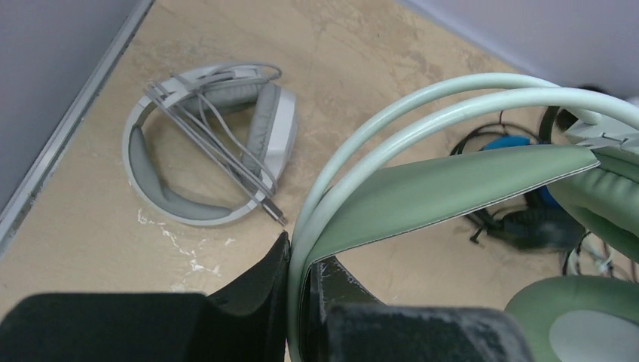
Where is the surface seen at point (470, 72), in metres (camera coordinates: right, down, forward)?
(0.258, -0.197, 0.567)

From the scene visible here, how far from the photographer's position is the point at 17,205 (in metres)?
0.365

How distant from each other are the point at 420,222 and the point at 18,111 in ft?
1.465

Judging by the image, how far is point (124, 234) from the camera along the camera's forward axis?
38.2 cm

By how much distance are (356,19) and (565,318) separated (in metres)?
0.488

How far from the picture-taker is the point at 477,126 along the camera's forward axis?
549 mm

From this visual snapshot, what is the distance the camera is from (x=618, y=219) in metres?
0.132

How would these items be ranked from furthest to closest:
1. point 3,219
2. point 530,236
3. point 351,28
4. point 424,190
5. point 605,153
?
point 351,28 > point 530,236 > point 3,219 > point 605,153 > point 424,190

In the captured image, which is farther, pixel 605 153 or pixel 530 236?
pixel 530 236

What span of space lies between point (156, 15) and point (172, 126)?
0.520ft

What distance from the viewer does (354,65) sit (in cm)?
50.5

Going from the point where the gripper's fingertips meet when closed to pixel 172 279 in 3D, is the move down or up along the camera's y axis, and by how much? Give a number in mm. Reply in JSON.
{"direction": "down", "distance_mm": 90}

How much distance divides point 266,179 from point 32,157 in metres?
0.282

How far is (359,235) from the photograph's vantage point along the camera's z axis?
105mm

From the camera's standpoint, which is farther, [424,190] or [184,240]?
[184,240]

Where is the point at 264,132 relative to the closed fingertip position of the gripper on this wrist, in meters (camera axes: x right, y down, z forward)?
(-0.056, -0.080, 0.200)

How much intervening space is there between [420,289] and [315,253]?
418 mm

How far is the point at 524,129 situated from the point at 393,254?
0.334 metres

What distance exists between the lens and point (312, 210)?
4.42 inches

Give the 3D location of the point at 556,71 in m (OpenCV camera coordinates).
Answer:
(0.436, -0.212, 0.602)

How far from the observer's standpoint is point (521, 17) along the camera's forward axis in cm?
53.0

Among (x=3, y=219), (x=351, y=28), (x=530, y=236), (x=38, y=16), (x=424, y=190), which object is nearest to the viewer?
(x=424, y=190)

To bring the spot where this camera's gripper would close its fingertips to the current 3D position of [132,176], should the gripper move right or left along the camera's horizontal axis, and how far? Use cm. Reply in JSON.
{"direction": "left", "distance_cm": 19.8}

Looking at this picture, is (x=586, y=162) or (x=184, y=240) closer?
(x=586, y=162)

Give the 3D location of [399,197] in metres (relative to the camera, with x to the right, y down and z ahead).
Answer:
(0.026, 0.004, 0.111)

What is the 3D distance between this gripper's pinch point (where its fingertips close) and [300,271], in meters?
0.047

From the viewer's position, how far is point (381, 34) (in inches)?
20.86
